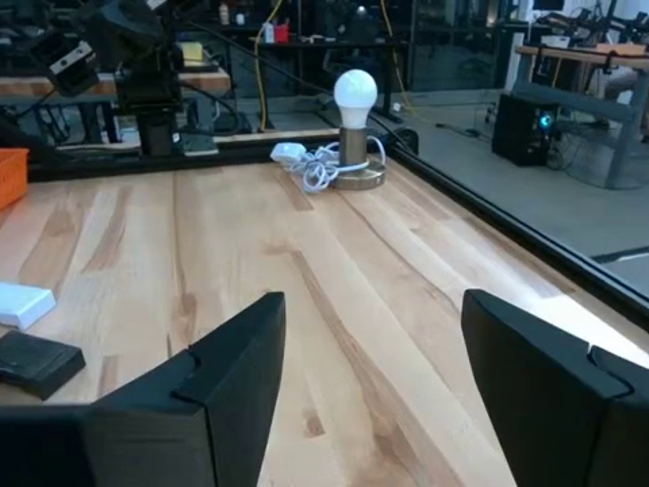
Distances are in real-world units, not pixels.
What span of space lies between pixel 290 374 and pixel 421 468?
106 mm

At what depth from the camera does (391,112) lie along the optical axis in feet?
15.14

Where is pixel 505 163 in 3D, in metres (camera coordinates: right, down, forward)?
(1.412, -0.629, 3.375)

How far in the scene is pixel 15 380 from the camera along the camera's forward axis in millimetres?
284

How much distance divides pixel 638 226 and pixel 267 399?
114.34 inches

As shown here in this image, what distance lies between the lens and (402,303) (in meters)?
0.38

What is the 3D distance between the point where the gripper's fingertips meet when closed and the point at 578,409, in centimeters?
5.2

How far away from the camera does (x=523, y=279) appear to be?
0.41 metres

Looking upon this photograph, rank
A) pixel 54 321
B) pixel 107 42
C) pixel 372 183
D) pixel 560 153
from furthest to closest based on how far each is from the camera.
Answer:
pixel 560 153, pixel 372 183, pixel 107 42, pixel 54 321

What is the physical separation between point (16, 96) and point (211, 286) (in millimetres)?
1468

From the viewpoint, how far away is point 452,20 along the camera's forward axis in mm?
4208

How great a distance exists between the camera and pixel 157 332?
1.132ft

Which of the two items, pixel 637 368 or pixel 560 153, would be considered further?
pixel 560 153

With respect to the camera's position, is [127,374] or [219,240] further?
[219,240]

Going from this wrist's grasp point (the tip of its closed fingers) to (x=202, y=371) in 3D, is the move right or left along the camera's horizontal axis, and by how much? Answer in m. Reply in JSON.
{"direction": "left", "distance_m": 0.034}

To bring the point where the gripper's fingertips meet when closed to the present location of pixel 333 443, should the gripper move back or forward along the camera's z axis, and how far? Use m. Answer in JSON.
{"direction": "forward", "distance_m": 0.148}

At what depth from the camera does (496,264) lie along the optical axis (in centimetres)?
43.3

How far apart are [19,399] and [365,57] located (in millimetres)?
4495

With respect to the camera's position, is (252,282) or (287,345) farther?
(252,282)

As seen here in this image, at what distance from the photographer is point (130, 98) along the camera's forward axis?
0.62 m

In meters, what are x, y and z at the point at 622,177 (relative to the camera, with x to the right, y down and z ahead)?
(2.098, -0.461, 2.986)

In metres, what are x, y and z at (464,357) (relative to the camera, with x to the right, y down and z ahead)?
(0.102, 0.083, 0.318)

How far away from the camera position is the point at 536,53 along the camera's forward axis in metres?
3.31

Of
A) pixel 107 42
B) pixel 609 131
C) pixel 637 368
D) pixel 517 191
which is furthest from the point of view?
pixel 609 131

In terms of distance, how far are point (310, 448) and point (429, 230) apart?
309mm

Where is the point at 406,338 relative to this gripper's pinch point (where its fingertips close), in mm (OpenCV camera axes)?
(48, 55, 228)

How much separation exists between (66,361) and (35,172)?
1.447 feet
